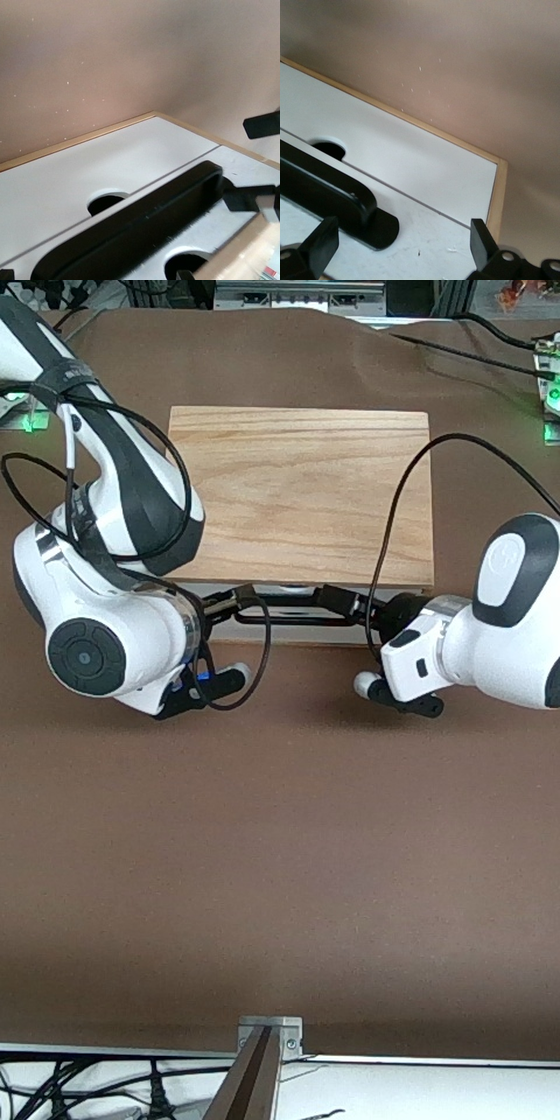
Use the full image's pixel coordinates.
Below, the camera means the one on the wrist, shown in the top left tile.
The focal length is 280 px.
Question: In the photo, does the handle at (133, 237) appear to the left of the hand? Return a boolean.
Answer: false

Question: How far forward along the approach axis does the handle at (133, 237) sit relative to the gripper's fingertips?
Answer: In the pointing direction, the distance still to close between the jaws and the handle at (133, 237) is 20 mm.

